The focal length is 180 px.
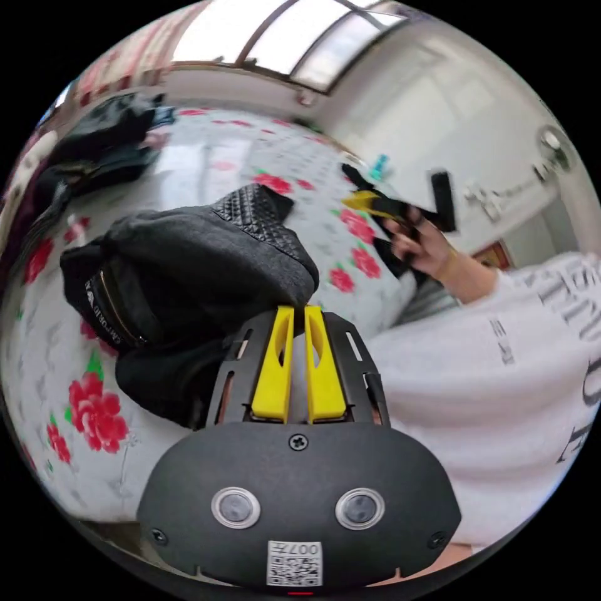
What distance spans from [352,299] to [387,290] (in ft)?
0.576

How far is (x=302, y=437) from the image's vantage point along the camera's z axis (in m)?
0.048

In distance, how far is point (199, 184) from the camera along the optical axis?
34.8 cm

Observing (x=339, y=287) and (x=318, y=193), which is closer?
(x=339, y=287)

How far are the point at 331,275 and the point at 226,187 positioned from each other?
368 millimetres

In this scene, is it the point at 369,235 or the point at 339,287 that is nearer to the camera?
the point at 339,287

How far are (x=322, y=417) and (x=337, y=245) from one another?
1.596 ft

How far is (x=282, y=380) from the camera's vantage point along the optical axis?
7.2 cm

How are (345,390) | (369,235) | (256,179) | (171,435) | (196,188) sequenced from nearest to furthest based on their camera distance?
(345,390), (171,435), (196,188), (256,179), (369,235)

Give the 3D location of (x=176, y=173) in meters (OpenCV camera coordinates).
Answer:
(-0.348, -0.365, 0.329)

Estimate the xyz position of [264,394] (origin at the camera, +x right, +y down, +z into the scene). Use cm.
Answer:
(-1.5, 3.6, 6.6)

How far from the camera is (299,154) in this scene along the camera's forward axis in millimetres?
707

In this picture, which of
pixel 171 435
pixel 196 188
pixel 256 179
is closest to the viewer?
pixel 171 435

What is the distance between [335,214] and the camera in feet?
1.851

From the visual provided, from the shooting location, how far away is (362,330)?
39.3 centimetres

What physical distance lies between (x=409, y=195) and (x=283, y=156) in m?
1.062

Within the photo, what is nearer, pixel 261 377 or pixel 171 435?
pixel 261 377

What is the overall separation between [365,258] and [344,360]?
1.688 feet

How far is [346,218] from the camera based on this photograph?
0.592 meters

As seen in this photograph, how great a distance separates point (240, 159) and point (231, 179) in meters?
0.169

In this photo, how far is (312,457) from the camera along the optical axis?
0.042 m

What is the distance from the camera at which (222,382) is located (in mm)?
68

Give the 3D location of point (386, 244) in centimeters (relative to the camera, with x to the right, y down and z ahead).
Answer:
(31.6, -22.7, 59.7)
